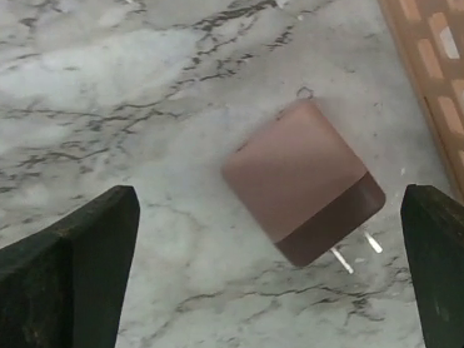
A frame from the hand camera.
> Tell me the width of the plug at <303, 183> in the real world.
The plug at <303, 183> has a width of 40 millimetres.
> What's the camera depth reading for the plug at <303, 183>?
The plug at <303, 183> has a depth from the camera of 182 millimetres.
